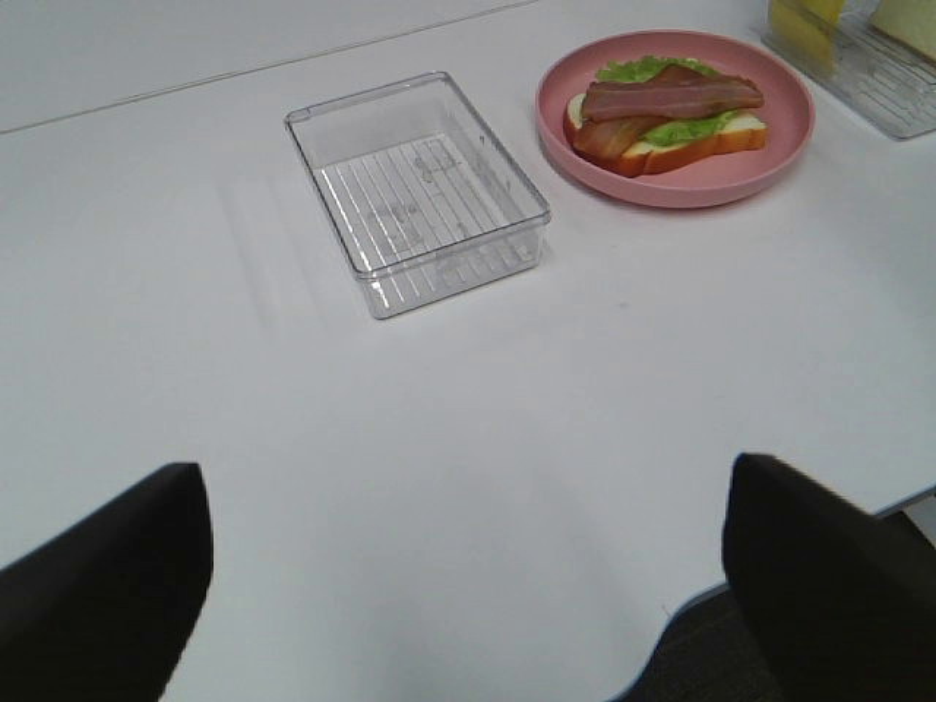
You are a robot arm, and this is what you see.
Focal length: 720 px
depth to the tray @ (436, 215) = 0.536 m
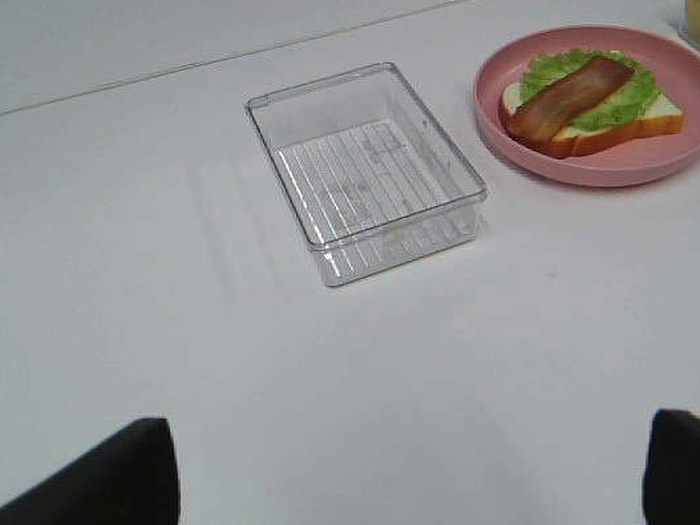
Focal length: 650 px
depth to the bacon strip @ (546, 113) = 0.541 m
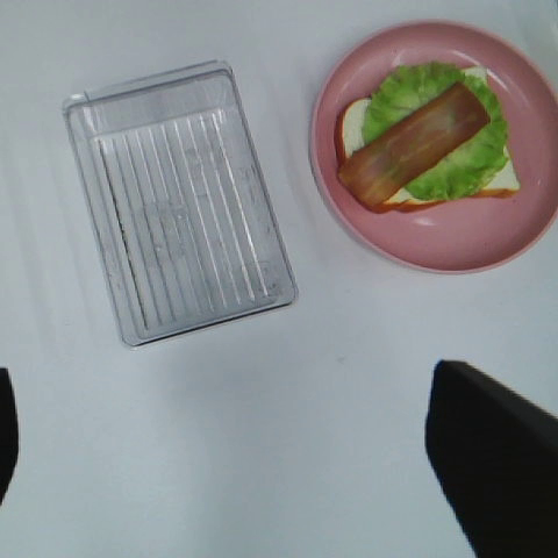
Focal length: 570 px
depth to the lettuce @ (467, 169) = 0.458 m
